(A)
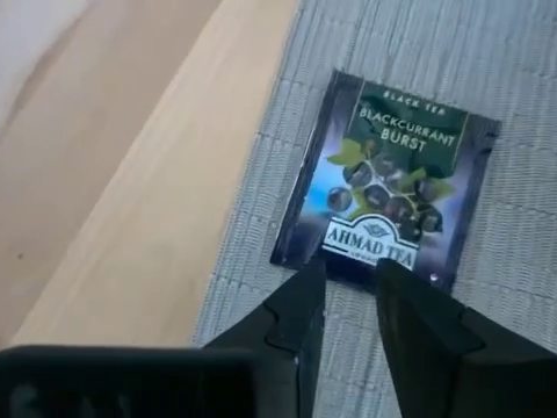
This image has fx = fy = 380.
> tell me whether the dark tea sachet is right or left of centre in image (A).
right
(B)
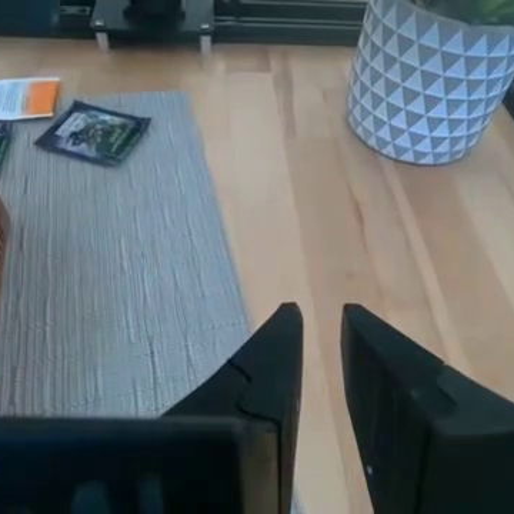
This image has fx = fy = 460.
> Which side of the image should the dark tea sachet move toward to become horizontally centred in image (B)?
right
